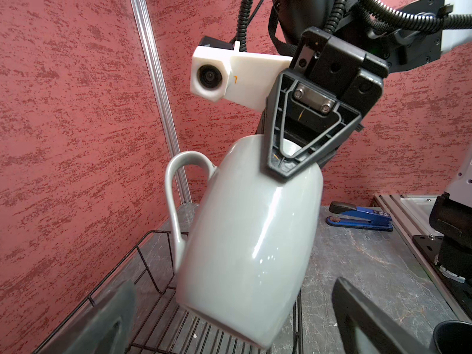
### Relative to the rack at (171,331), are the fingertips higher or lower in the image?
higher

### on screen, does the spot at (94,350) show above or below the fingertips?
below

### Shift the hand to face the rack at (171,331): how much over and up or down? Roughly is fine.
left: 12cm, down: 32cm

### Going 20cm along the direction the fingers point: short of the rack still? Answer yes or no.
no

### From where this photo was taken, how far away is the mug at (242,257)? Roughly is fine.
around 9cm

